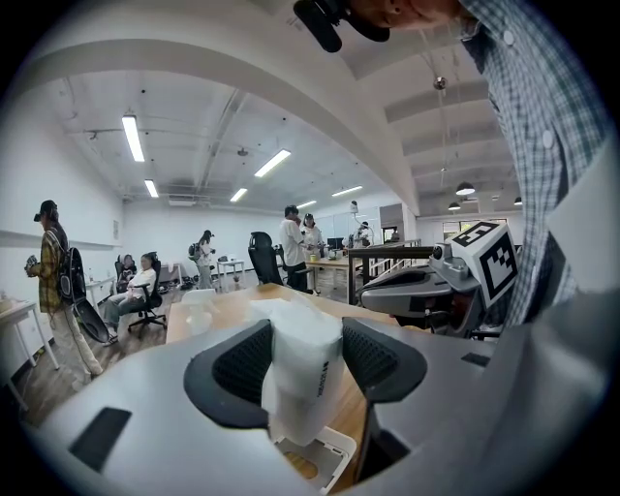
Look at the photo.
Which one is closer to the lens, the spot at (387, 254) or the spot at (275, 274), in this image?
A. the spot at (387, 254)
B. the spot at (275, 274)
A
The spot at (359, 195) and the spot at (186, 178): which of them is farther from the lens?
A. the spot at (359, 195)
B. the spot at (186, 178)
A
Between the spot at (354, 291) and the spot at (224, 156), which is further from where the shot was taken?
A. the spot at (354, 291)
B. the spot at (224, 156)
B
Find the distance between the spot at (287, 177) and the camera.
A. 4.96 m
B. 2.66 m
A
What is the direct line distance between the spot at (387, 254) and the spot at (354, 291)?
A. 0.24 m
B. 0.51 m
C. 1.09 m
B
What distance separates the spot at (359, 195) from the spot at (275, 274)?
A. 8.17 m
B. 5.30 m
C. 3.44 m
B
What is the Euclidean distance between the spot at (186, 178) and the spot at (287, 177)?
A. 3.40 m
B. 2.32 m
C. 4.98 m
D. 1.58 m
A
